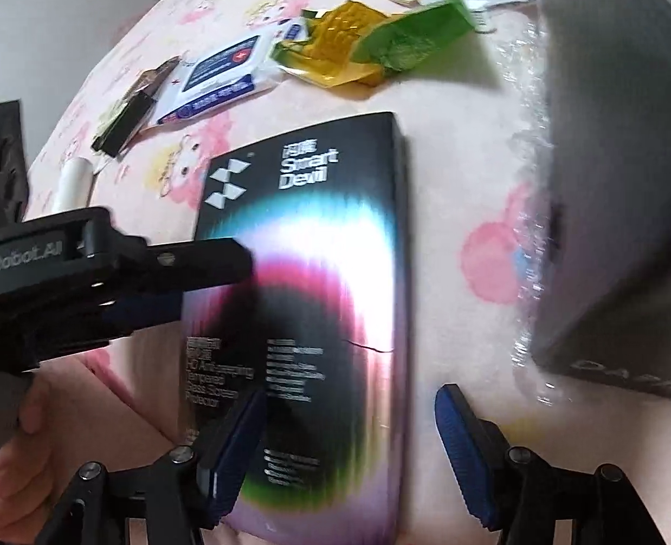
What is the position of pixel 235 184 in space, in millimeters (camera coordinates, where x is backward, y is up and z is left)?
(-150, 42, 47)

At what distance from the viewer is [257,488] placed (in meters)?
0.11

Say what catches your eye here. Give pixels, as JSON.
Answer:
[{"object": "dark container", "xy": [642, 191]}]

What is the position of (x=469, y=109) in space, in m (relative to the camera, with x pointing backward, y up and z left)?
(-0.136, 0.079, -0.062)

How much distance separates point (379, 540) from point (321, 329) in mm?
82

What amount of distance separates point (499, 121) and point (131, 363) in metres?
0.25

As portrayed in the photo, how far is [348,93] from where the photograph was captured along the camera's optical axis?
0.562 ft

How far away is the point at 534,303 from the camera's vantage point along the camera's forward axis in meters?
0.10

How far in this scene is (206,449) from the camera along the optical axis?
7.3 centimetres

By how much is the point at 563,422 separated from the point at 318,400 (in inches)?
3.50

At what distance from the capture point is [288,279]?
12.5 centimetres

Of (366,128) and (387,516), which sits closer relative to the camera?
(387,516)

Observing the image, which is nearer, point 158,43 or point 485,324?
point 485,324

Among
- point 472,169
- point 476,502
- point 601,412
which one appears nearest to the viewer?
point 476,502

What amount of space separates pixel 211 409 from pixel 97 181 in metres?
0.30

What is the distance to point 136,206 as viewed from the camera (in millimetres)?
223

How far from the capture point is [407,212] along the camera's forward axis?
13.2cm

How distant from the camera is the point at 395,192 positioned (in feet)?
0.39
